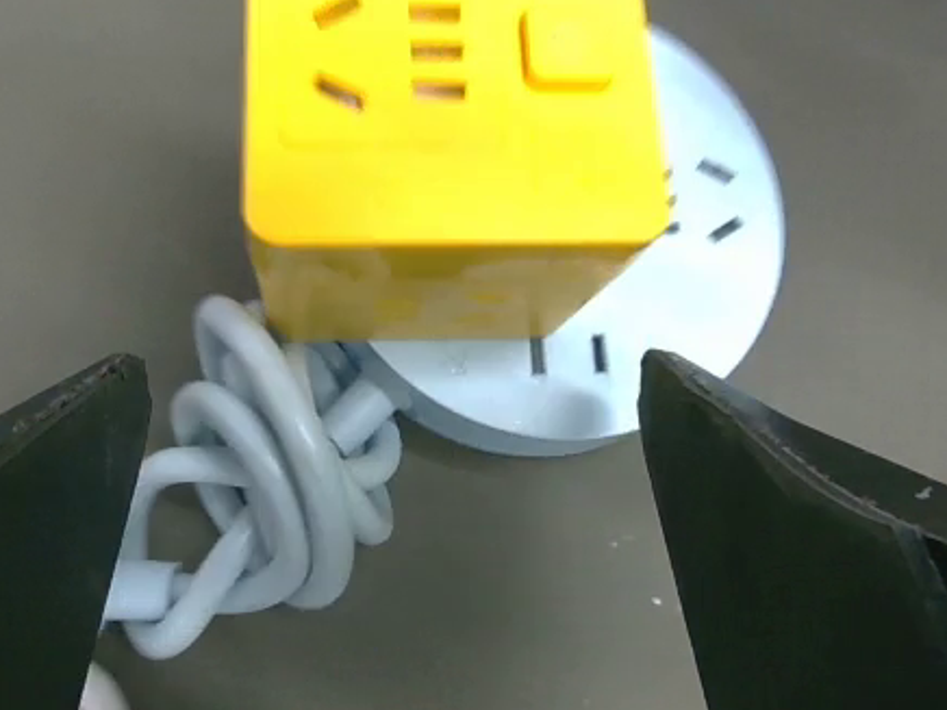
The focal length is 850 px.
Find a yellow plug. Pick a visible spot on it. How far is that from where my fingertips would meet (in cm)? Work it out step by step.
Where the fingertips would meet: at (390, 375), depth ≈ 14.9 cm
Yellow plug: at (452, 144), depth ≈ 11.7 cm
Ahead = object depth - fingertip depth = 11.7 - 14.9 = -3.2 cm
Right of the fingertips ≈ 0.8 cm
Down from the fingertips ≈ -3.6 cm
Straight-line distance = √(ahead² + right² + down²) = √((-3.2)² + 0.8² + (-3.6)²) = 4.9 cm
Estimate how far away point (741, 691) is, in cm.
10.5
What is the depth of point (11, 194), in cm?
20.4
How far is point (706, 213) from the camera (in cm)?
17.8
